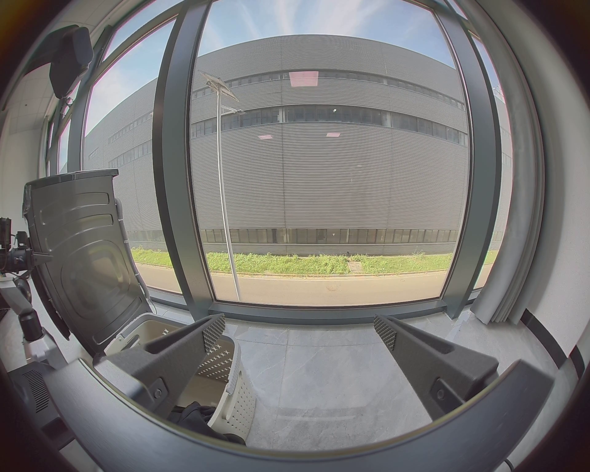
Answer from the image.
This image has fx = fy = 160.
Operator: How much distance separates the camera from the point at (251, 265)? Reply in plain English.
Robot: Estimated at 0.801 meters.
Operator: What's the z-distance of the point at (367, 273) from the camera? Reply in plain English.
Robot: It's 0.776 meters away.
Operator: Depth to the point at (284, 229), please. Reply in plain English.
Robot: I'd estimate 0.727 meters.
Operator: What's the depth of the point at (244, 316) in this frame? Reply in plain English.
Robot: I'd estimate 0.797 meters.
